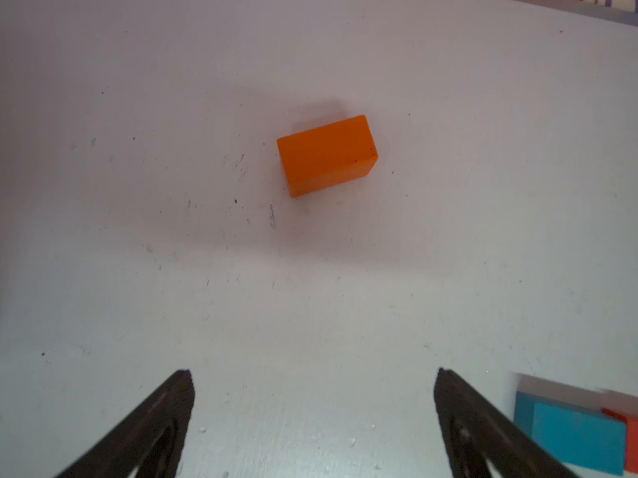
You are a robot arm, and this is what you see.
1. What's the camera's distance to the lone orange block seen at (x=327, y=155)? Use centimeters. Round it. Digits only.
17
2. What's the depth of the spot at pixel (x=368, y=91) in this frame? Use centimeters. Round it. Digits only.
21
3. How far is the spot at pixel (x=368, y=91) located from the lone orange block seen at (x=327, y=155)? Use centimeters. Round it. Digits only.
8
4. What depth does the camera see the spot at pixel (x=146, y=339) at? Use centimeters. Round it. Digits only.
17
